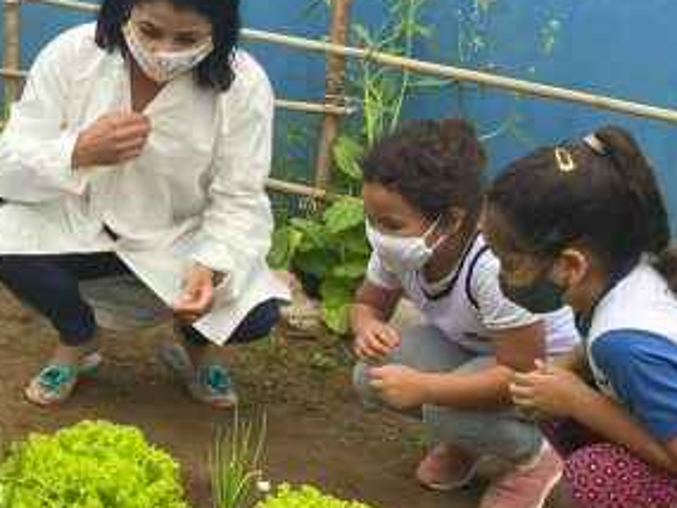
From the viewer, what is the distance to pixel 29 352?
4.61 meters

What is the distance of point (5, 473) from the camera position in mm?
3256

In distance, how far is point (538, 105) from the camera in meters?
5.08

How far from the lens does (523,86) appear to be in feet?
15.6

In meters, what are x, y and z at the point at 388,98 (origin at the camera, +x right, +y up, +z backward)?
(0.18, 0.58, -5.19)

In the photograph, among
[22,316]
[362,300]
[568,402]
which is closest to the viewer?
[568,402]

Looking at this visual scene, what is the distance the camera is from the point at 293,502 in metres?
3.11

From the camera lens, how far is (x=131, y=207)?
4046 mm

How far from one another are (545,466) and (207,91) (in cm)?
140

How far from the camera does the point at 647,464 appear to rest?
10.3 ft

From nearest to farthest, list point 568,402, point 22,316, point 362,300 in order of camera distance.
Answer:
point 568,402 < point 362,300 < point 22,316

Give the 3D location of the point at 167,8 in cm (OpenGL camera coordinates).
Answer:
(-45, 65, -359)

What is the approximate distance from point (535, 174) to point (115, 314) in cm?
183

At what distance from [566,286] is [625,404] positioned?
289mm

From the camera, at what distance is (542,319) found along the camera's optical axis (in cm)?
358

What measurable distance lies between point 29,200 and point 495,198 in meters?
1.64

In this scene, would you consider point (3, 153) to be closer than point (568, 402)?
No

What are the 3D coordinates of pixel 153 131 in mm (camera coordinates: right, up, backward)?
(-536, 358, -3958)

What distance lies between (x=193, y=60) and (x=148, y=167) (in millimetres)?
406

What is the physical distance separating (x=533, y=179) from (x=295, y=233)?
7.38ft

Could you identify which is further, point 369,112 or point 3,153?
point 369,112

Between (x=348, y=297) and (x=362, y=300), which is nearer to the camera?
(x=362, y=300)

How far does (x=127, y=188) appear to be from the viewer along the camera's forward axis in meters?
4.03
